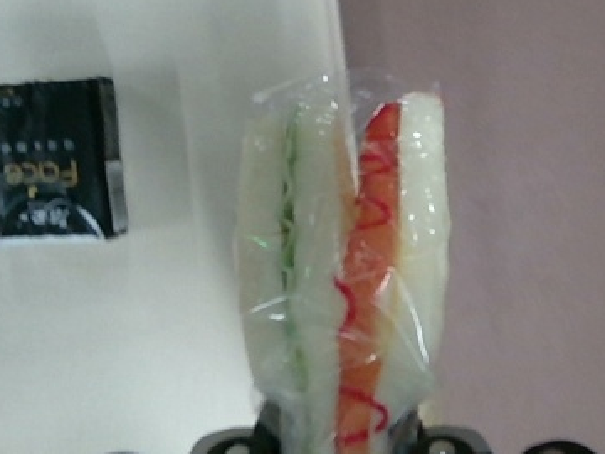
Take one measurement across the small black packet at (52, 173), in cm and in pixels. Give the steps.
Actual span ≈ 7.0 cm
Edge pixels: (44, 82), (59, 239)
Span in pixels = √((59 - 44)² + (239 - 82)²) = 158 px
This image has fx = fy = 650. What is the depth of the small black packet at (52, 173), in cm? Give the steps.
Depth = focal length · actual span / span in pixels = 650 · 7.0 / 158 = 28.8 cm
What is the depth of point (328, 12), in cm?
31.2
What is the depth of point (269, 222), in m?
0.139
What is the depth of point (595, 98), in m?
0.325
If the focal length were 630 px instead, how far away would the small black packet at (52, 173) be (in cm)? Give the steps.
Depth = focal length · actual span / span in pixels = 630 · 7.0 / 158 = 27.9 cm
